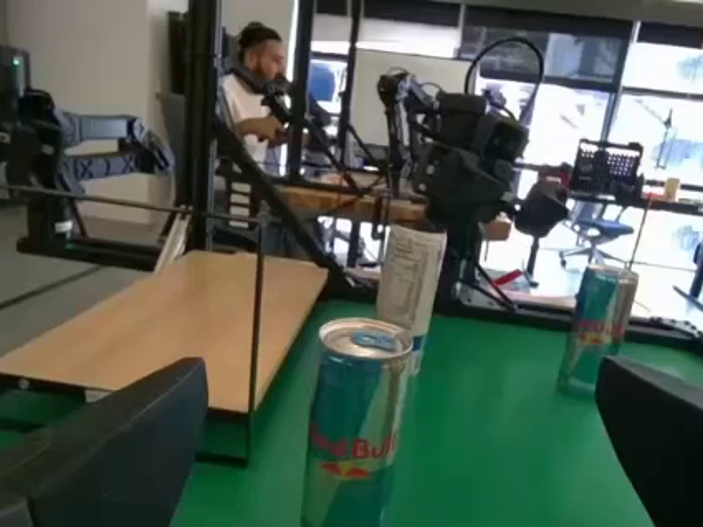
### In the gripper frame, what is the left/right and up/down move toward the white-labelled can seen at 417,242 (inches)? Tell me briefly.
Move 1.6 in right and 3.0 in down.

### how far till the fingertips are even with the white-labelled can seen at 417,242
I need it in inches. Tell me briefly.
About 16.2 in, forward only.

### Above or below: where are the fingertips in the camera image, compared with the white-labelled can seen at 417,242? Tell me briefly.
In the camera image, the fingertips are below the white-labelled can seen at 417,242.

